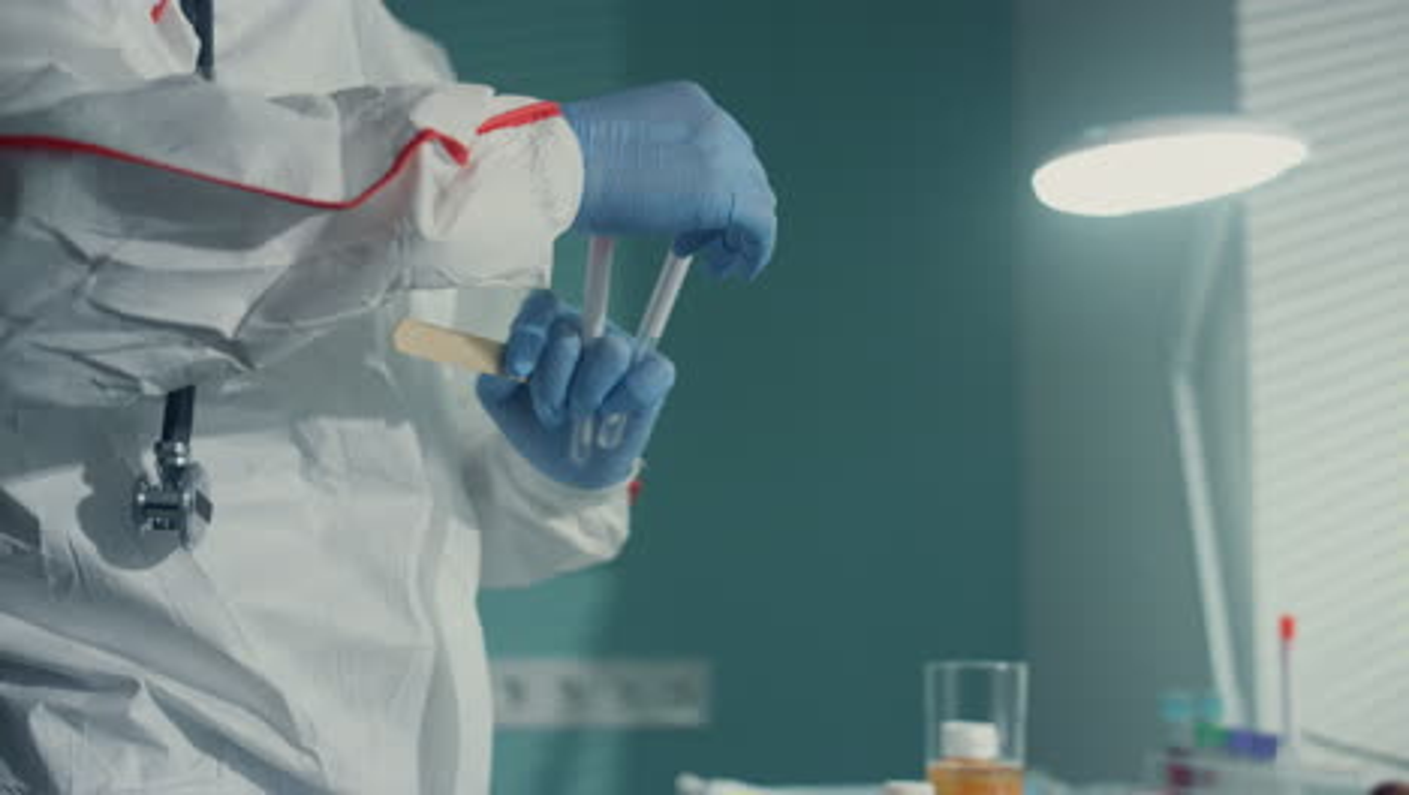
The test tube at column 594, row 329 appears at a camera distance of 4.4 feet.
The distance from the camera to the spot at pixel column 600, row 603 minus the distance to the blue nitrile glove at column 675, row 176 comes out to 3.1 feet.
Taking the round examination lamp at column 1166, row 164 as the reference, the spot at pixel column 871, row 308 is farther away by 2.4 feet.
